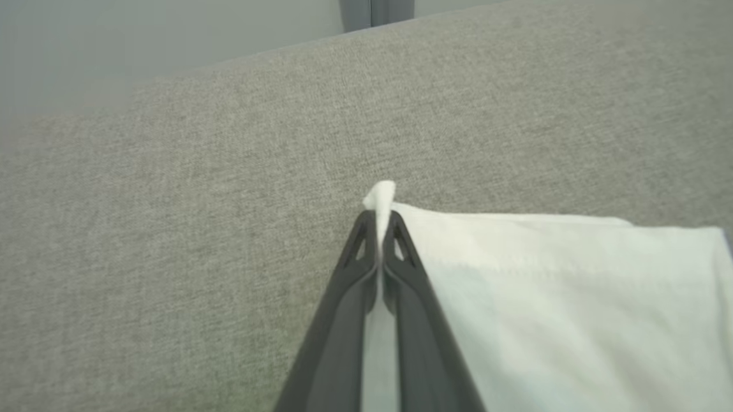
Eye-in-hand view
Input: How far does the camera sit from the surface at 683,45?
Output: approx. 14 cm
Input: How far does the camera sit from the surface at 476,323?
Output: approx. 10 cm
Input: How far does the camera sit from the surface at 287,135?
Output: approx. 13 cm
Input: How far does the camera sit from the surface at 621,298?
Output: approx. 9 cm
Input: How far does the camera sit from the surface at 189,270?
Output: approx. 11 cm
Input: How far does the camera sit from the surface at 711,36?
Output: approx. 15 cm
